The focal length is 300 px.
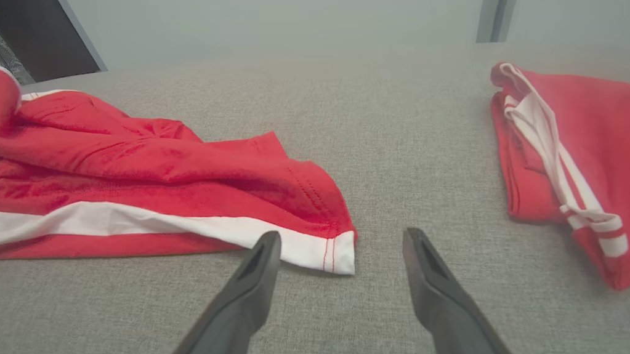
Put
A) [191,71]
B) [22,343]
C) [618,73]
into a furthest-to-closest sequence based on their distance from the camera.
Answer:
1. [191,71]
2. [618,73]
3. [22,343]

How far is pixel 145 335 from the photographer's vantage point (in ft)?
0.540

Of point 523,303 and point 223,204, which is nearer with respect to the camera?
point 523,303

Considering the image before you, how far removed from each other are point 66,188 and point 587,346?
13.23 inches

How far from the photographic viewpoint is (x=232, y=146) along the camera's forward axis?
23.9 centimetres

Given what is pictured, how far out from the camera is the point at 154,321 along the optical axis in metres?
0.168

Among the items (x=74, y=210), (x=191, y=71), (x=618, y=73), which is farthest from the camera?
(x=191, y=71)

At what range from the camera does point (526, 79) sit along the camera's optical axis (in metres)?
0.210

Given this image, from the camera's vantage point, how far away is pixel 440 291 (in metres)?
0.074

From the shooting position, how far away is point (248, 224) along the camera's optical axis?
175 mm

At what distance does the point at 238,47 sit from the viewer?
774 mm

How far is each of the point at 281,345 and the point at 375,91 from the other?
0.788ft

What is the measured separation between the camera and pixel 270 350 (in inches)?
5.75

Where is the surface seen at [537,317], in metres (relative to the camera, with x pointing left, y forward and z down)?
(-0.107, 0.131, 0.068)

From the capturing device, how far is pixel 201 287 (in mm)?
175

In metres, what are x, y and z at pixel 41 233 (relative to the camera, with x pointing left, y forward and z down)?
(0.191, 0.218, 0.040)

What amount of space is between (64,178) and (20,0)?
1571 mm

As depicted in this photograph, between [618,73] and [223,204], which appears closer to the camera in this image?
[223,204]

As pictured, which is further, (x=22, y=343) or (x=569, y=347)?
(x=22, y=343)

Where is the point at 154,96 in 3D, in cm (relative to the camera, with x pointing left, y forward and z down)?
(18.2, 37.1, -9.0)

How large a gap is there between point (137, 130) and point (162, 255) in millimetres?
125

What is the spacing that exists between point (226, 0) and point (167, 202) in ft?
2.136

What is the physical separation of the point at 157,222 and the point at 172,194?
0.075 feet
